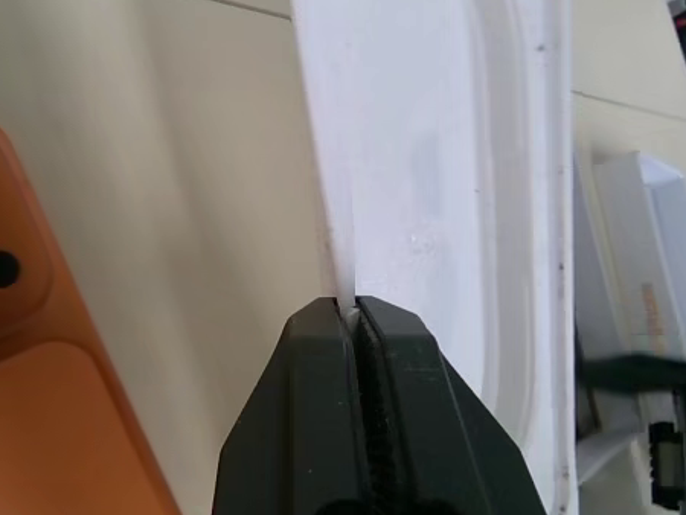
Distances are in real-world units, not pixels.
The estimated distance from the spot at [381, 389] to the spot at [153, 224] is 10 centimeters.
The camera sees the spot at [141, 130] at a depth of 15 centimeters.
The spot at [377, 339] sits 8 centimeters from the camera.
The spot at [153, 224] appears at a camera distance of 15 centimeters.
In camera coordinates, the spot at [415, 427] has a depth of 7 centimeters.
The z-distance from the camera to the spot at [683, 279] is 43 centimeters.
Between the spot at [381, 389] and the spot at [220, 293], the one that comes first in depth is the spot at [381, 389].
